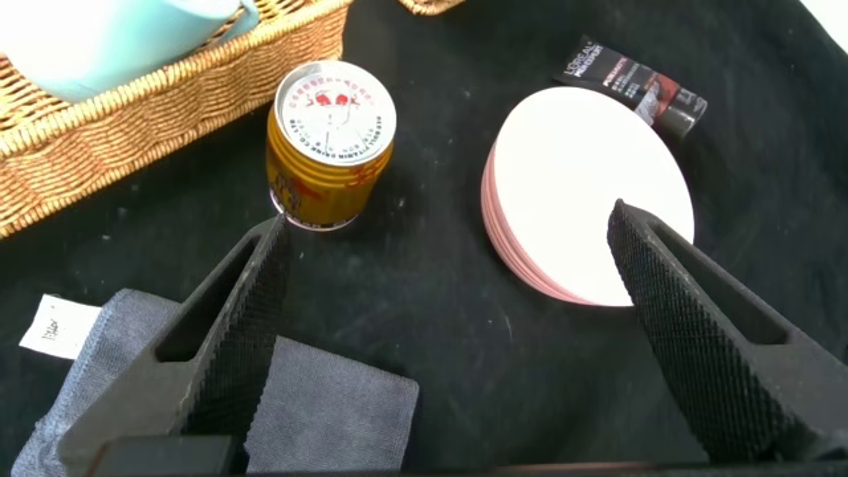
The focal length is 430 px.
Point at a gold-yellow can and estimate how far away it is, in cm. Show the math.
Position in the image: (334, 117)
Opposite edges: (268, 142), (391, 148)
Span in the image = sqrt((391 - 268)**2 + (148 - 142)**2) = 123 px
Physical span ~ 6.1 cm
Distance from the camera = focal length * physical span / span in the image = 430 * 6.1 / 123 = 21.3 cm
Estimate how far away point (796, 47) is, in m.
0.536
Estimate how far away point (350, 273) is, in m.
0.276
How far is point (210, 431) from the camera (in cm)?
7.2
